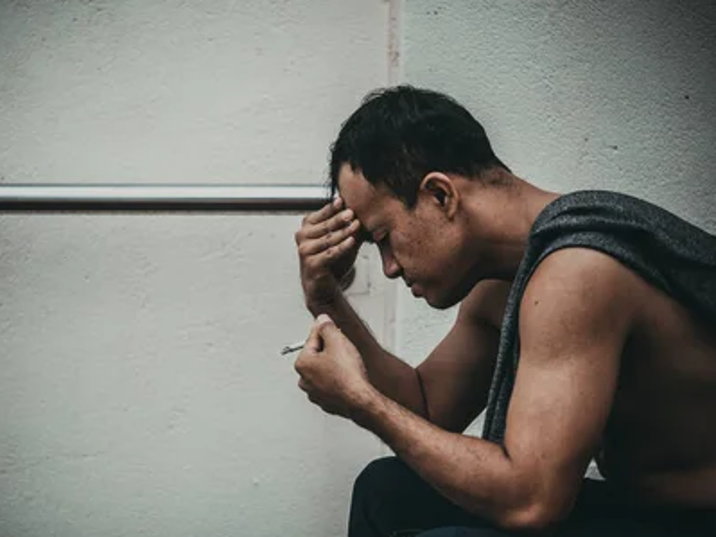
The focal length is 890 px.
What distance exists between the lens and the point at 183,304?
1.92 m

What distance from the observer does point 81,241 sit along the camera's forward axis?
1.90 m

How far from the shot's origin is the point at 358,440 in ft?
6.51

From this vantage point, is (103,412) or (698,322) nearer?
(698,322)

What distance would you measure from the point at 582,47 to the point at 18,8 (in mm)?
1183

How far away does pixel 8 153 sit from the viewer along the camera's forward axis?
1.89 meters

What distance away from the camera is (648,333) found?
3.97 ft

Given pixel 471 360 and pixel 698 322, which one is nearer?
pixel 698 322

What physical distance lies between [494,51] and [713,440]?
0.92 m

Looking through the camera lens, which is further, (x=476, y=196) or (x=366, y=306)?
(x=366, y=306)

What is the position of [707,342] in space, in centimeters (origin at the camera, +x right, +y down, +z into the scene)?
(47, 10, 123)

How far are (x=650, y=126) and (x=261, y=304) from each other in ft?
2.93

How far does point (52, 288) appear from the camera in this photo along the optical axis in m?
1.90

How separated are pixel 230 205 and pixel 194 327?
0.41 m

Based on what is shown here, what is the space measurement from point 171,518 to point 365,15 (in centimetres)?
118

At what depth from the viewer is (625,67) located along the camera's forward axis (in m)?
1.87

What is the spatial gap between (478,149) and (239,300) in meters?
0.72

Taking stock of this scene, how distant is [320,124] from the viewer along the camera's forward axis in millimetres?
1916

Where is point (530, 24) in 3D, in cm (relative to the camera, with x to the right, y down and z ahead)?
(35, -49, 184)

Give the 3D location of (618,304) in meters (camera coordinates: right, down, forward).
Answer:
(0.34, 0.05, 1.18)

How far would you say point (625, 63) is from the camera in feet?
6.12
